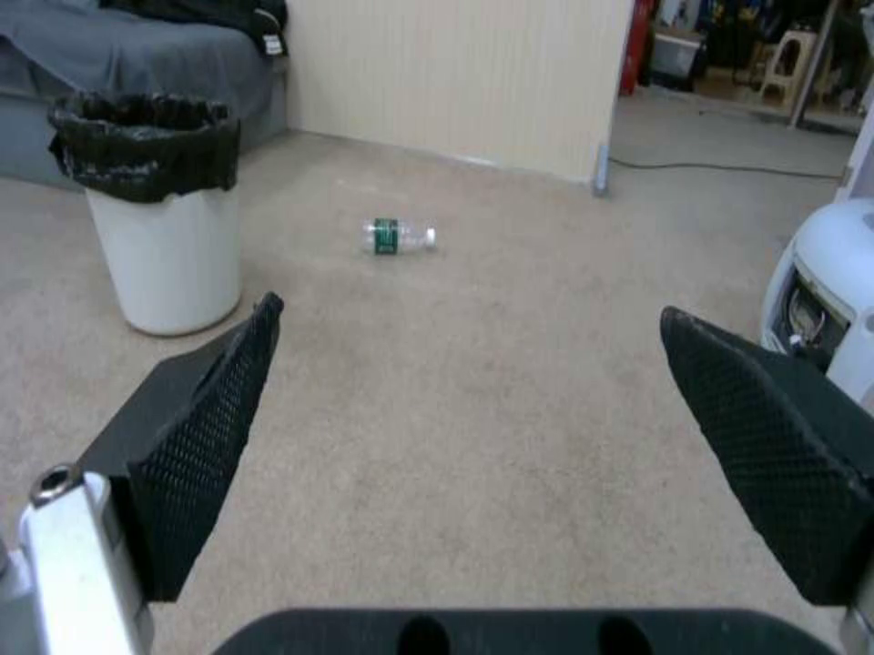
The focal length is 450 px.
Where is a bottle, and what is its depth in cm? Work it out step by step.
Pixel: (387, 235)
Endpoints: (363, 236), (435, 236)
Span in the image = 435 − 363 = 72 px
True span ≈ 16.5 cm
Distance from the camera = focal length × true span ÷ span in the image = 450 × 16.5 ÷ 72 = 103.1 cm
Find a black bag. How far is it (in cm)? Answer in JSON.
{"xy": [137, 148], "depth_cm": 60.5}
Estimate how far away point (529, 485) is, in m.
0.56
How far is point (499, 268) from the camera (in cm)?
101.8
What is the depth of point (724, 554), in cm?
50.9
